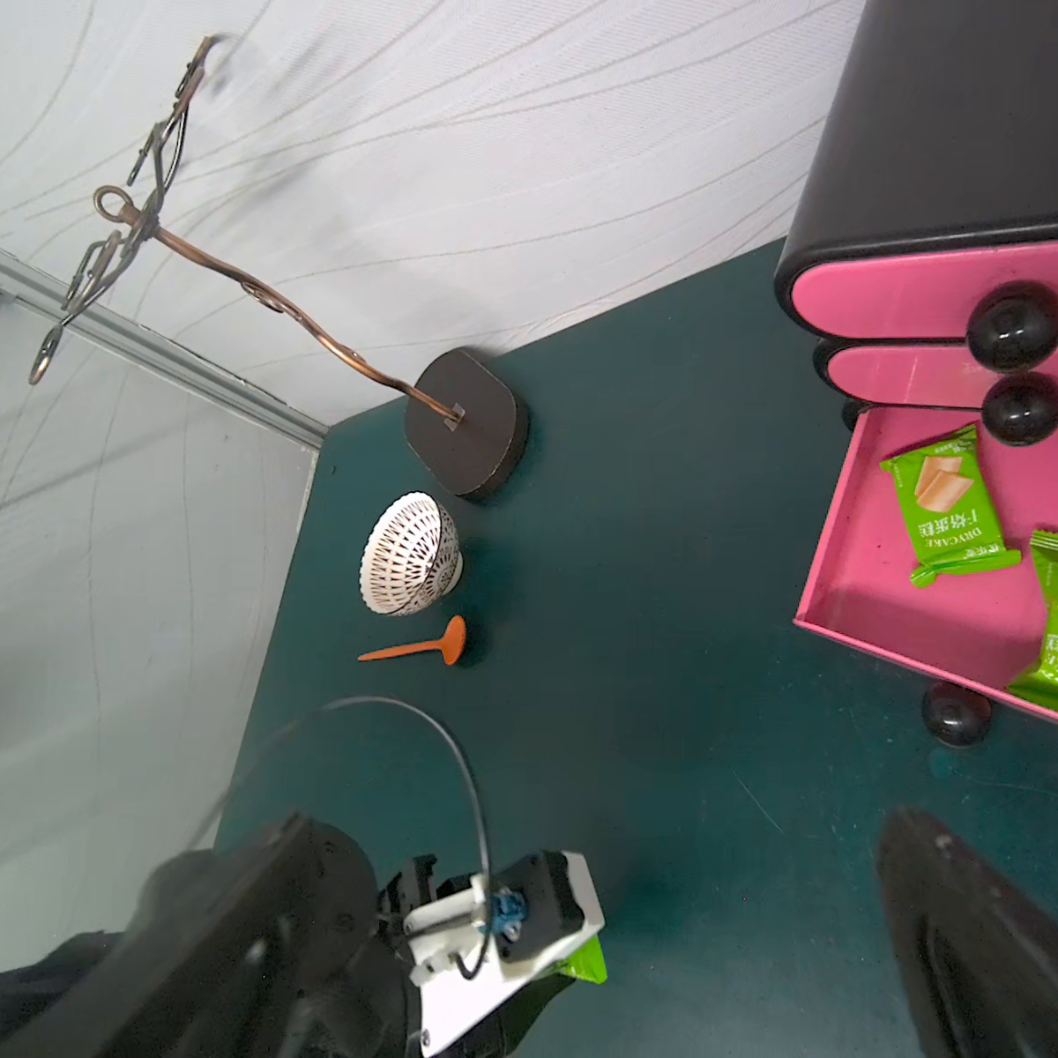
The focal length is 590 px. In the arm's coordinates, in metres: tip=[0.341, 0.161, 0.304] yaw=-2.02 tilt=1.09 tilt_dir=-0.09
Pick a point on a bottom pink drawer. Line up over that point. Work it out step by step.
Bottom pink drawer: pixel (876, 587)
Going straight down, the gripper lands at: (907, 874)
Error right in the picture ≈ 0.019 m (measured in the arm's xy plane; from this camera angle, the point appears left of the landing spot)
Error up in the picture ≈ 0.139 m
Picture right, in the arm's axes = (cos(yaw), sin(yaw)) = (cos(-2.02), sin(-2.02)) = (-0.434, -0.901)
Picture up, in the arm's axes = (-sin(yaw), cos(yaw)) = (0.901, -0.434)
Move = error right × picture right + error up × picture up = 0.019 × (-0.434, -0.901) + 0.139 × (0.901, -0.434) = (0.117, -0.077) m
New position = tip + move = (0.341, 0.161) + (0.117, -0.077) = (0.458, 0.084) m
Length of the move = √(0.117² + (-0.077)²) = 0.140 m
Lined up to begin with (within 0.02 m)? 0.140 ≥ 0.02, so no
